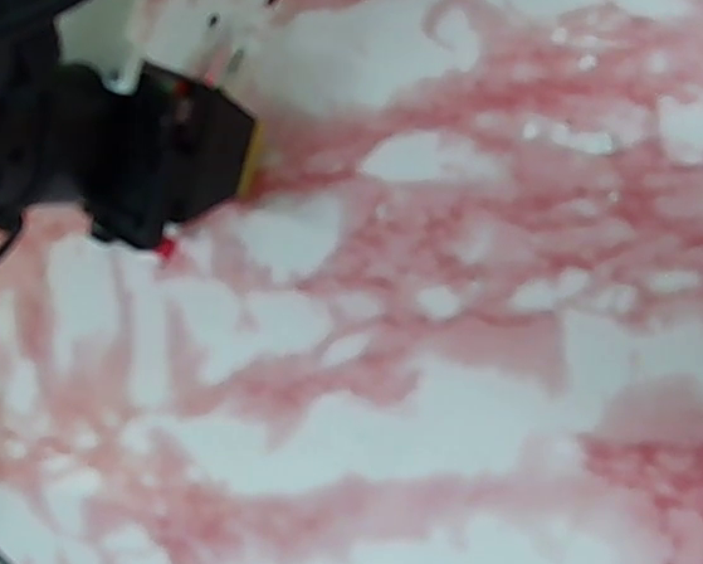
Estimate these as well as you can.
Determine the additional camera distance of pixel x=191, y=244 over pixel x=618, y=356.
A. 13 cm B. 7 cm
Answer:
A. 13 cm
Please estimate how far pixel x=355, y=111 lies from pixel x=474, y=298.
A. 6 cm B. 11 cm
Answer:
B. 11 cm
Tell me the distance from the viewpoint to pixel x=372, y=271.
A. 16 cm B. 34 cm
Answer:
B. 34 cm
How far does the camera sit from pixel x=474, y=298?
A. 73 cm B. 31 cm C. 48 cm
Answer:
B. 31 cm
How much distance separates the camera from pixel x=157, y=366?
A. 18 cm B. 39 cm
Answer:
B. 39 cm
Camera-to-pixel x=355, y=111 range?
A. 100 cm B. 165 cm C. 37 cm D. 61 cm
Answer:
C. 37 cm
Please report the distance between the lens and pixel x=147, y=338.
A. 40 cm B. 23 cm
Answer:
A. 40 cm
